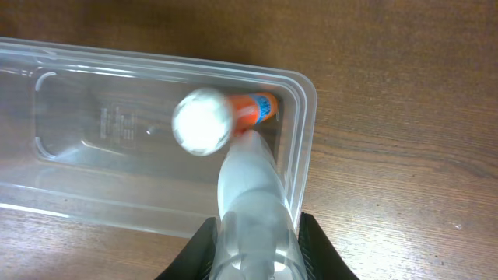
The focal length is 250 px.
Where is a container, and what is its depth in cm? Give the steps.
Position in the image: (97, 167)
Edges: (140, 229), (160, 55)
Size in the image = sqrt((160 - 140)**2 + (229 - 55)**2) = 175 px
True size ~ 20.6 cm
Distance = focal length * true size / size in the image = 250 * 20.6 / 175 = 29.4 cm
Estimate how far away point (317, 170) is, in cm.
28.1
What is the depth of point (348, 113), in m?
0.271
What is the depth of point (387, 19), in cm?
25.7
